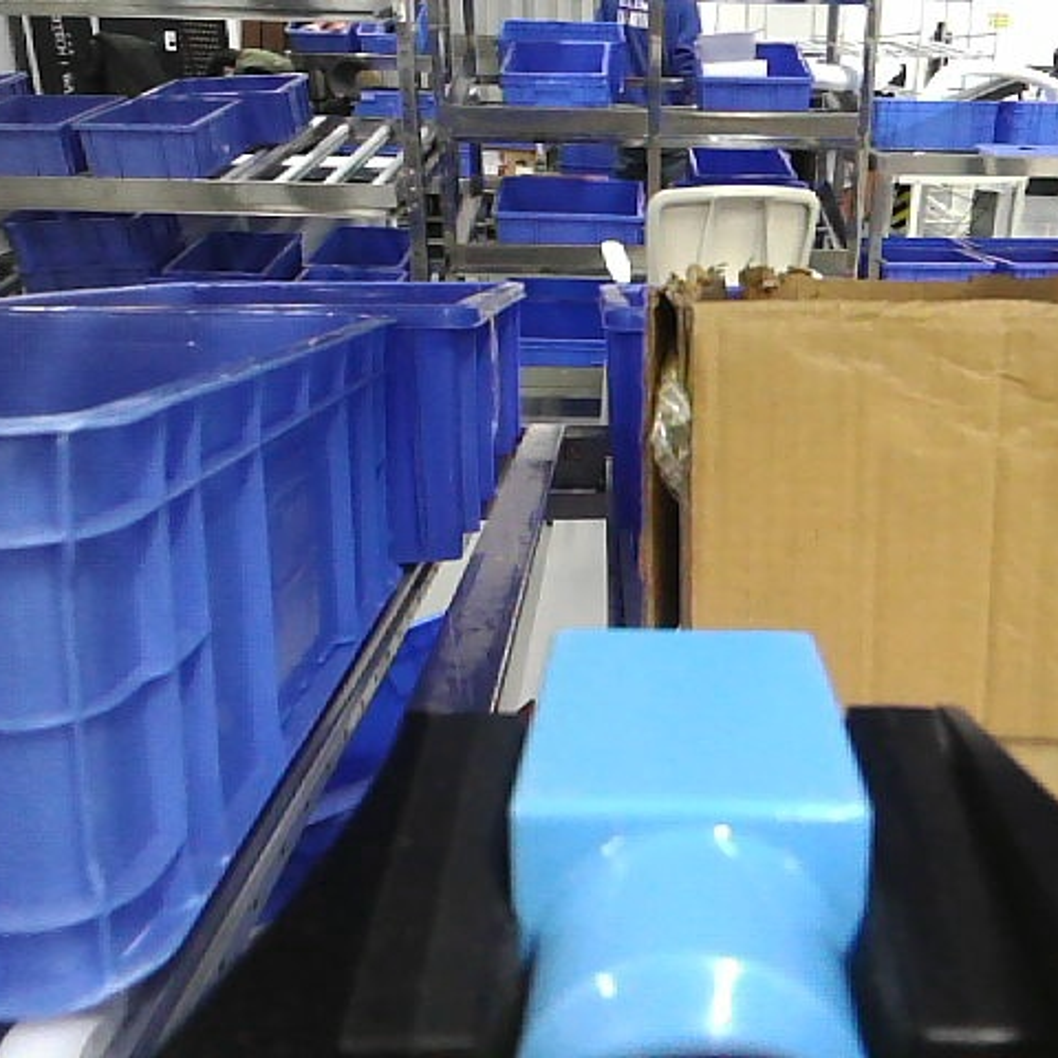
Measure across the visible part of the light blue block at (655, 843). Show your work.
Real size ≈ 2.8 cm
Edge pixels: (510, 843), (869, 843)
Apparent size = 869 - 510 = 359 px
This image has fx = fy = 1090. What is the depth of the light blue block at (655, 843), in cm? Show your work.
Depth = focal length * real size / apparent size = 1090 * 2.8 / 359 = 8.5 cm
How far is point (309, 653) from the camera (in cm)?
50.7
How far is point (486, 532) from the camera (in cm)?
73.1
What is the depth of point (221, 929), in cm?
36.0
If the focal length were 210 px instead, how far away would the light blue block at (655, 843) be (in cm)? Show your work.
Depth = focal length * real size / apparent size = 210 * 2.8 / 359 = 1.6 cm
